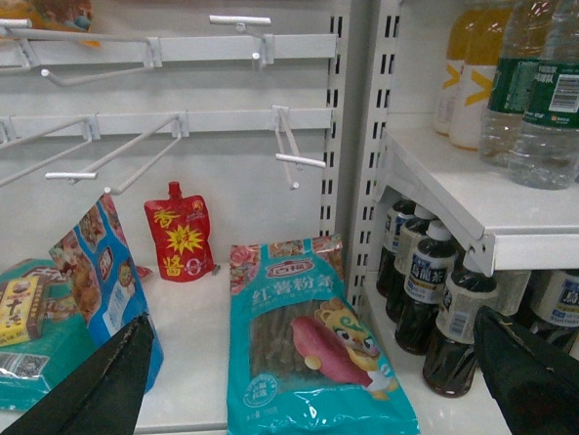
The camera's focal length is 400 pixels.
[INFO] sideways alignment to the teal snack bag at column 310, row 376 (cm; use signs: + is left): -3.4
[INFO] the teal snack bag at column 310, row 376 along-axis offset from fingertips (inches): 8.9
